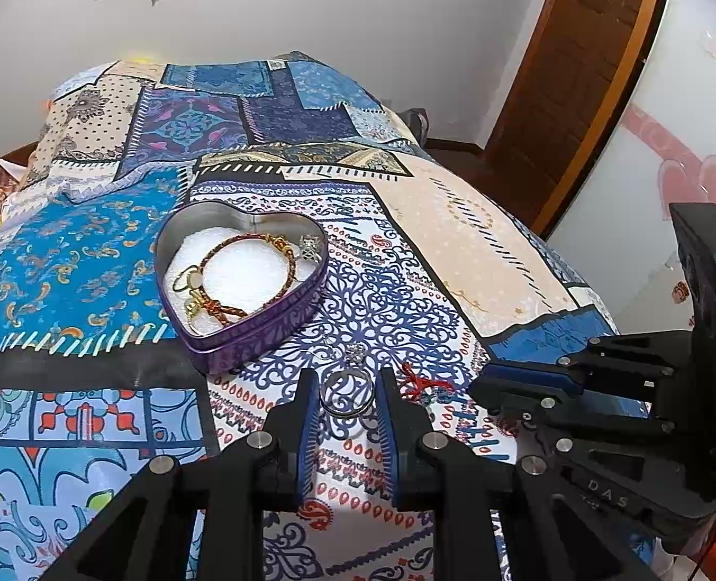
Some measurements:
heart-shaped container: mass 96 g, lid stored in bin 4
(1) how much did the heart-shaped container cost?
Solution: Can't tell its price from the photo.
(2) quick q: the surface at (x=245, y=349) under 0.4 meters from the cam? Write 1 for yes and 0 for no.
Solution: 1
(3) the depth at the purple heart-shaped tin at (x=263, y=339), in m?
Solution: about 0.154 meters
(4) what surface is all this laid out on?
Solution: a bed with a patchwork-print cover
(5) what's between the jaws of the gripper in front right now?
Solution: a silver-coloured ring-shaped piece
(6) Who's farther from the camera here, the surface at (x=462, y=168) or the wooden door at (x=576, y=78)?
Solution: the surface at (x=462, y=168)
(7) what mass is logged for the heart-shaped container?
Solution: 96 g
